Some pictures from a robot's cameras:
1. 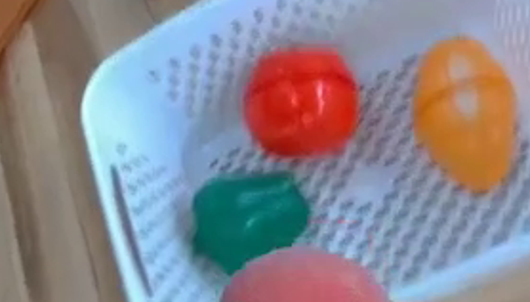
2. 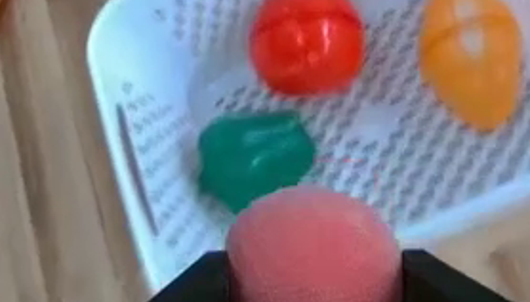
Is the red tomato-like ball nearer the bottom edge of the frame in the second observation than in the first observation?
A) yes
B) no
B
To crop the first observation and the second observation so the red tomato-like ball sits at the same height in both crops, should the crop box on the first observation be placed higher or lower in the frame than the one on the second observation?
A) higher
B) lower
B
